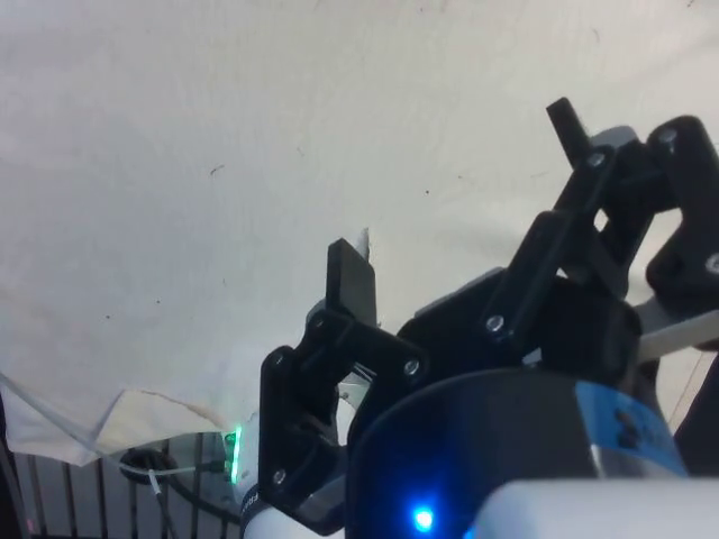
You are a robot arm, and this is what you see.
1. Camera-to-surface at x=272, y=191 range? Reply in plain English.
Depth: 64.4 cm.
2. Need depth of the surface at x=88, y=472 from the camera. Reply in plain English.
Looks like 87.5 cm.
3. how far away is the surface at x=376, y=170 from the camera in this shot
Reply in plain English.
Depth: 63.4 cm.
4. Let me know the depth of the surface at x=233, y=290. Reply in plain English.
The camera is 71.0 cm from the surface at x=233, y=290.
